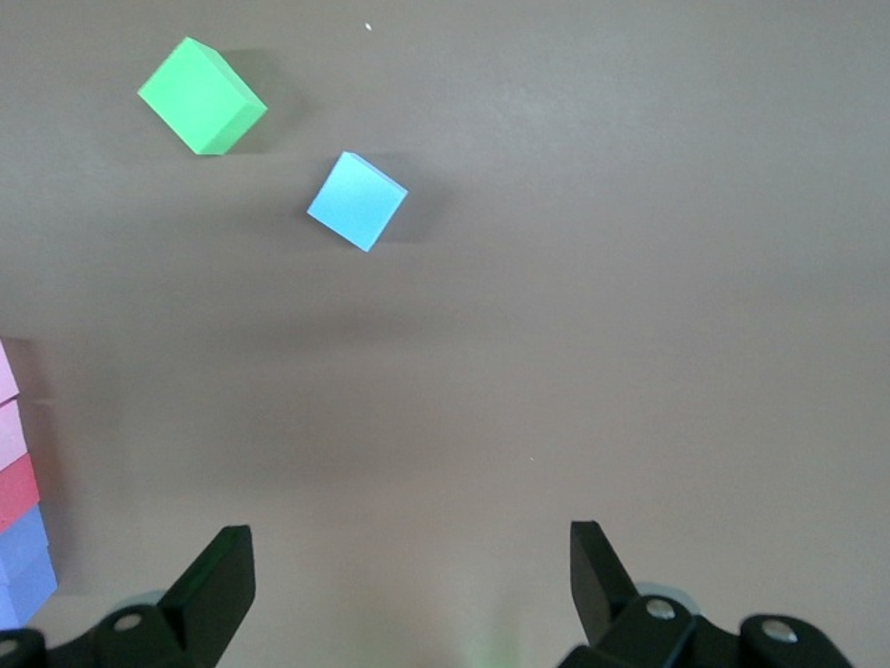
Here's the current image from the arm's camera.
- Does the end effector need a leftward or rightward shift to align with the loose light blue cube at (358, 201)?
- Left.
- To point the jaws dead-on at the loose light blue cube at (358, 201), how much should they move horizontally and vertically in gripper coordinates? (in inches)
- Left 2.4in and up 5.4in.
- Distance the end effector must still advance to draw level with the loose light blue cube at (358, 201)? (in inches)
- Approximately 11.9in.
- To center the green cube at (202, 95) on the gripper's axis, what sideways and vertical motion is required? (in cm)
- Left 17.8cm and up 21.7cm.
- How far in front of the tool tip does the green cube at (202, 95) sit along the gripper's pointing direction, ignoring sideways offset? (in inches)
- Approximately 11.1in.
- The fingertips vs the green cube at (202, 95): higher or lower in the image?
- Lower.
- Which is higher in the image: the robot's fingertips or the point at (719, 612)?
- The robot's fingertips.
